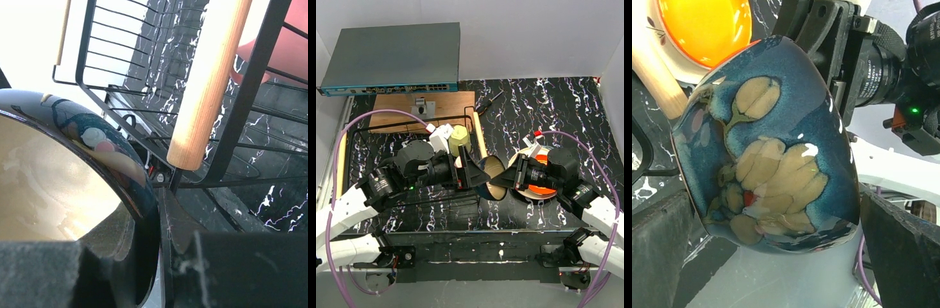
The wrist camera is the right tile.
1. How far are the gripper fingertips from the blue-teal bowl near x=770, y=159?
3.5 cm.
